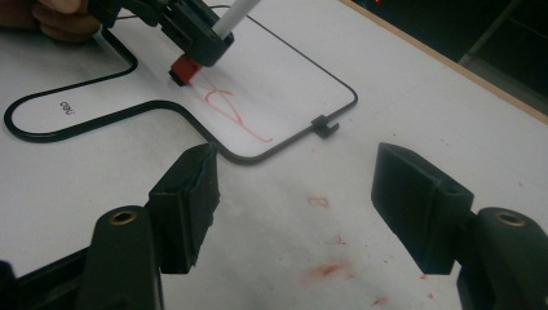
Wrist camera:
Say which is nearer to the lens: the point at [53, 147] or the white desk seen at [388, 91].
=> The point at [53, 147].
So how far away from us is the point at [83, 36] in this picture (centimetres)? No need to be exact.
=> 22 centimetres.
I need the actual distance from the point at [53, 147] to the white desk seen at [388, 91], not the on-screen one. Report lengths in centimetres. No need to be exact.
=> 30 centimetres.
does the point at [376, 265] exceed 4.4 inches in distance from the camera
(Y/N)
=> Y.
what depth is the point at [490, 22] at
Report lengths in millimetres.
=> 1306 millimetres.
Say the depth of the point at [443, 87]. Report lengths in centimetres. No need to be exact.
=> 35 centimetres.
